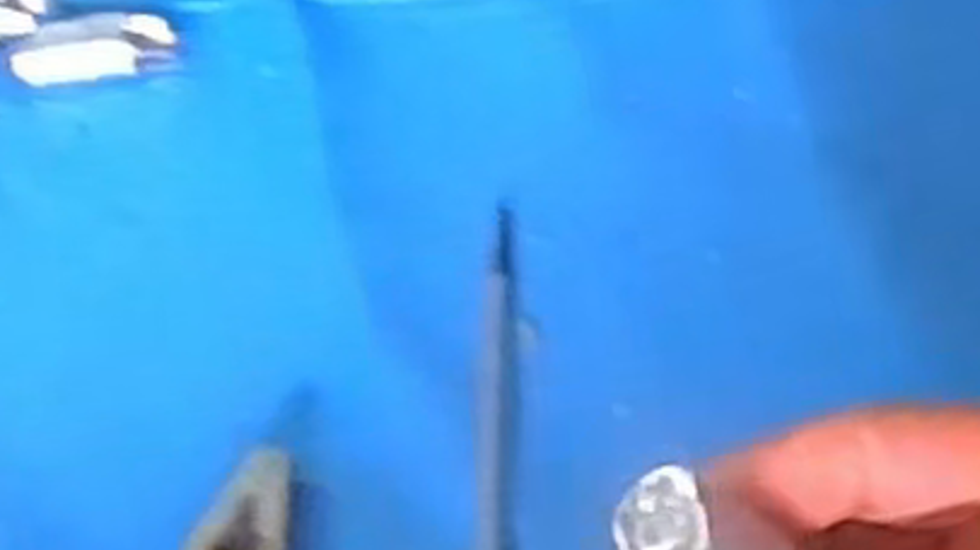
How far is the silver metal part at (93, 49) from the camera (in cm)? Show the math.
Opposite edges: (7, 59), (178, 38)
Real size: about 5.4 cm
Size in pixels = sqrt((178 - 7)^2 + (59 - 38)^2) = 172 px
Focal length: about 1780 px
Distance from the camera = focal length * real size / size in pixels = 1780 * 5.4 / 172 = 55.9 cm
